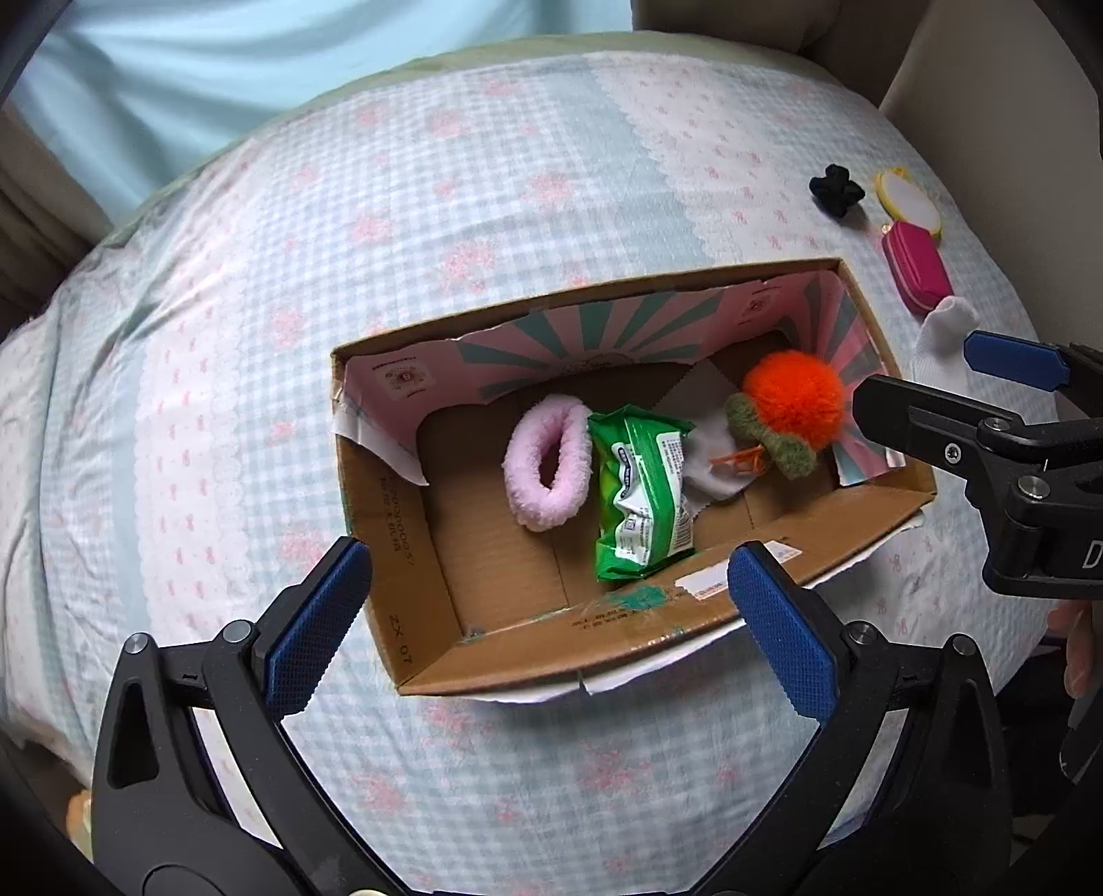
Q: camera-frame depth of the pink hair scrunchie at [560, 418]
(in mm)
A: 244 mm
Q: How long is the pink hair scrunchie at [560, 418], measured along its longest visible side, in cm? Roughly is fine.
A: 8 cm
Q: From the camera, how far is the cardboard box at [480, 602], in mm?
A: 253 mm
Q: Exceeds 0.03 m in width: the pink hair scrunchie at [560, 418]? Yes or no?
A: Yes
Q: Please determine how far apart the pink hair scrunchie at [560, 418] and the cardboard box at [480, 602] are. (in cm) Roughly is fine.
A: 13 cm
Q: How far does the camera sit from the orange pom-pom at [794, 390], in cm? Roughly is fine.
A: 23 cm
